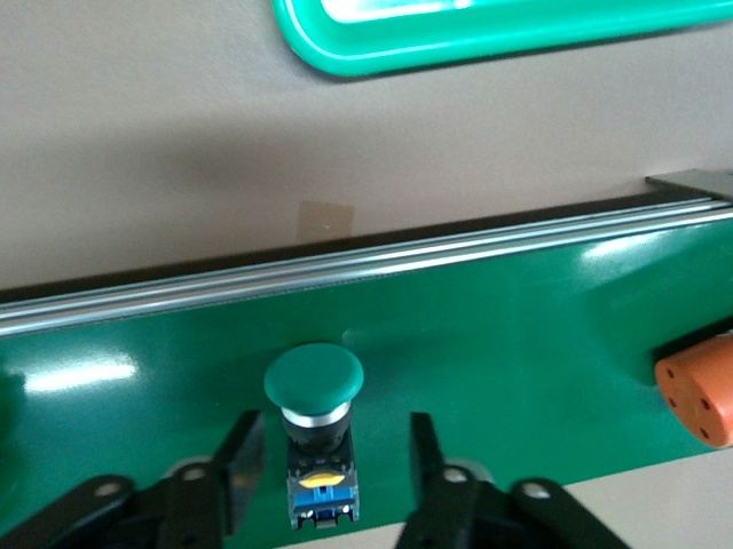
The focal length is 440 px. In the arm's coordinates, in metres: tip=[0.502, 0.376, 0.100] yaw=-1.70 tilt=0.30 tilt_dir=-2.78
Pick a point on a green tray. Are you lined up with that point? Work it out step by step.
Green tray: pixel (345, 37)
Where the gripper would land: (337, 420)
Offset right in the image ≈ 0.015 m
Offset up in the image ≈ 0.142 m
Image right, in the arm's axes = (cos(yaw), sin(yaw)) = (cos(-1.70), sin(-1.70)) = (-0.129, -0.992)
Image up, in the arm's axes = (-sin(yaw), cos(yaw)) = (0.992, -0.129)
Move = offset right * image right + offset up * image up = 0.015 * (-0.129, -0.992) + 0.142 * (0.992, -0.129) = (0.139, -0.033) m
Goal = tip + move = (0.502, 0.376) + (0.139, -0.033) = (0.641, 0.343) m
Distance to move = sqrt(0.139^2 + (-0.033)^2) = 0.143 m
Lined up (within 0.02 m)? 0.143 >= 0.02, so no
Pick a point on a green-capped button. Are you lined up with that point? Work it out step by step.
Green-capped button: pixel (312, 378)
Where the gripper would land: (337, 420)
Offset right in the image ≈ -0.009 m
Offset up in the image ≈ 0.015 m
Image right, in the arm's axes = (cos(yaw), sin(yaw)) = (cos(-1.70), sin(-1.70)) = (-0.129, -0.992)
Image up, in the arm's axes = (-sin(yaw), cos(yaw)) = (0.992, -0.129)
Move = offset right * image right + offset up * image up = -0.009 * (-0.129, -0.992) + 0.015 * (0.992, -0.129) = (0.016, 0.007) m
Goal = tip + move = (0.502, 0.376) + (0.016, 0.007) = (0.518, 0.383) m
Distance to move = sqrt(0.016^2 + 0.007^2) = 0.017 m
Lined up (within 0.02 m)? 0.017 < 0.02, so yes
